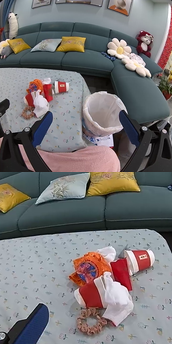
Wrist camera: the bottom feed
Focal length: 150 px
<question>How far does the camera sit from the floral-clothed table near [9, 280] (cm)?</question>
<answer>The camera is 53.7 cm from the floral-clothed table near [9, 280].</answer>
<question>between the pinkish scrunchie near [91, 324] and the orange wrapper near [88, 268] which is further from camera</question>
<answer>Looks like the orange wrapper.</answer>
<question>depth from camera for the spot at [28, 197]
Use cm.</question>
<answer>The spot at [28, 197] sits about 151.1 cm away.</answer>
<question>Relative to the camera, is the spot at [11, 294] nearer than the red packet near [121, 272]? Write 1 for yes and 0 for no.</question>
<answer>0</answer>
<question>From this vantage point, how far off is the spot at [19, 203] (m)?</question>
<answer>I'd estimate 1.400 m.</answer>
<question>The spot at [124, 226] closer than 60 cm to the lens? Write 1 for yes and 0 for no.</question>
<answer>0</answer>
